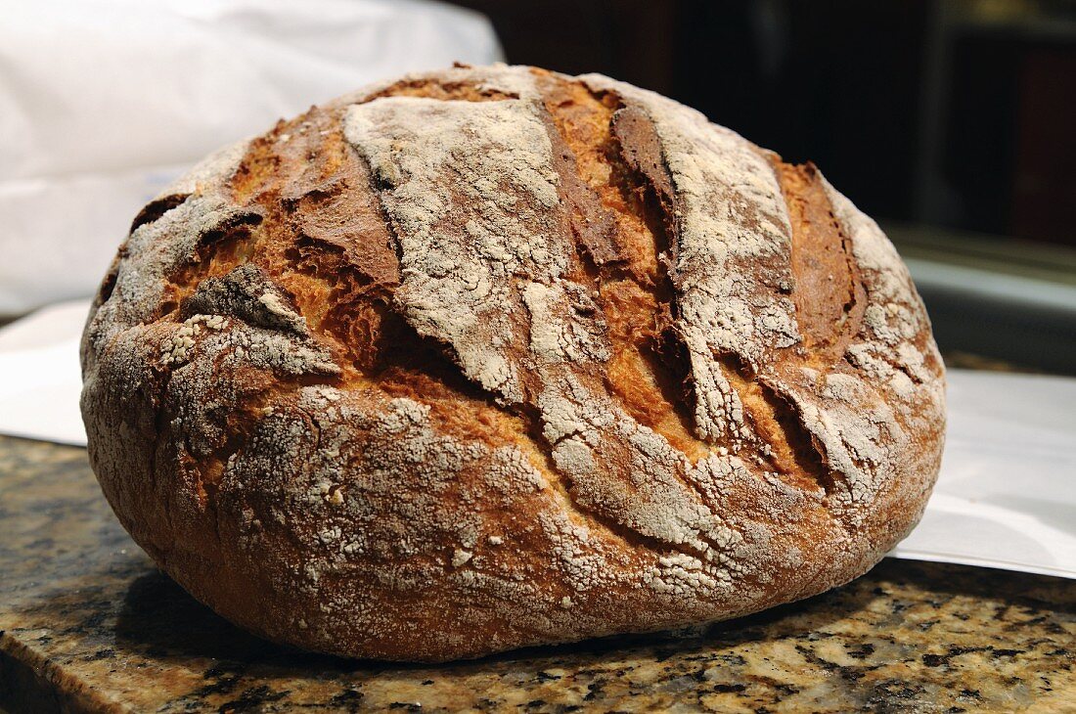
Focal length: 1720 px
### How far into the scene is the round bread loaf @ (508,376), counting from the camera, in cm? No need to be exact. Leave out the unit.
47

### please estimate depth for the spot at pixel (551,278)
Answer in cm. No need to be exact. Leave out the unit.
48

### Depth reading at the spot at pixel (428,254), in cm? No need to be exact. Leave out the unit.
48

